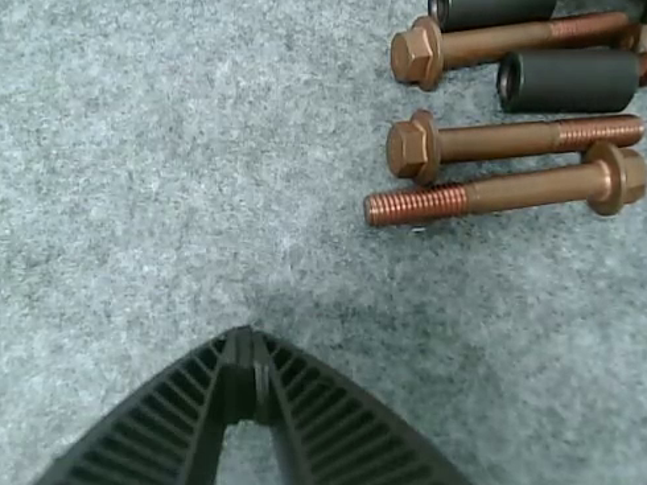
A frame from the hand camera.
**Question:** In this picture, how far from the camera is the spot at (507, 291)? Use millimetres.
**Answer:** 168 mm.

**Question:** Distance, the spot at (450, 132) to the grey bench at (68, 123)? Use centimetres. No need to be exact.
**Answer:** 11 cm.

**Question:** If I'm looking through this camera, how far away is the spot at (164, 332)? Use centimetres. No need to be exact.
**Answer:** 16 cm.

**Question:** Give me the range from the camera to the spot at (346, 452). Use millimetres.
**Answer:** 93 mm.

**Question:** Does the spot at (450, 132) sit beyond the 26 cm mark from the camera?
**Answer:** No.

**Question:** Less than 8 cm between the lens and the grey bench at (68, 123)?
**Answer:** No.

